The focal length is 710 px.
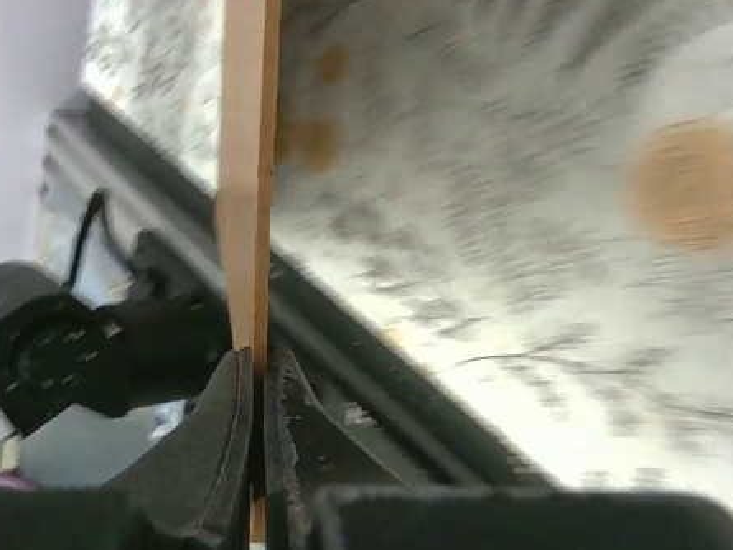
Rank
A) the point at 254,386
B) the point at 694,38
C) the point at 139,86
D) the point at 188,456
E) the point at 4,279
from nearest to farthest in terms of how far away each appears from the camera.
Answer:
1. the point at 188,456
2. the point at 254,386
3. the point at 694,38
4. the point at 4,279
5. the point at 139,86

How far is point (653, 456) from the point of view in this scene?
0.246m

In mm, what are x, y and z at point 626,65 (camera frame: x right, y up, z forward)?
(83, 68, 245)

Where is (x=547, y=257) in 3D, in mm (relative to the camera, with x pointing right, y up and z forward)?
(64, 6, 269)

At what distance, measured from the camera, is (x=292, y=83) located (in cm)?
36.4

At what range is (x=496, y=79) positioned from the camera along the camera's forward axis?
0.279m

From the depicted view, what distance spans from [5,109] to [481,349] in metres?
0.488

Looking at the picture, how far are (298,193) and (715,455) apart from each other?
8.52 inches

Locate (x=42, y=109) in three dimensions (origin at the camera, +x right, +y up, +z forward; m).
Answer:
(-0.288, 0.148, 0.598)

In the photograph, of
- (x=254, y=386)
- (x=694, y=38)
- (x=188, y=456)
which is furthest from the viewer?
(x=694, y=38)

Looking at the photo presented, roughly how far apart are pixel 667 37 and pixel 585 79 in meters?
0.028

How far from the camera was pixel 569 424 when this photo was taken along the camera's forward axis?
26.7 centimetres

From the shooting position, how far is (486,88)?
28.3 centimetres

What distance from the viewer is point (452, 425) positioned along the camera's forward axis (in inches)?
11.94

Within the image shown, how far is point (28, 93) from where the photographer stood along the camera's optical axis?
1.913 ft

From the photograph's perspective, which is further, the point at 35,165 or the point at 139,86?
the point at 35,165

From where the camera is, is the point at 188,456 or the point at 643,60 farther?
the point at 643,60

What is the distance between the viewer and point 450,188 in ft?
0.976

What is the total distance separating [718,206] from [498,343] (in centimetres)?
9.2

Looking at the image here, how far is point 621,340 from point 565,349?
0.068 feet

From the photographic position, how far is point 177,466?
0.083 metres

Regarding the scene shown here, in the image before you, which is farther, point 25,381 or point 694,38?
point 25,381

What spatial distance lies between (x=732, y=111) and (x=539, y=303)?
0.087 metres
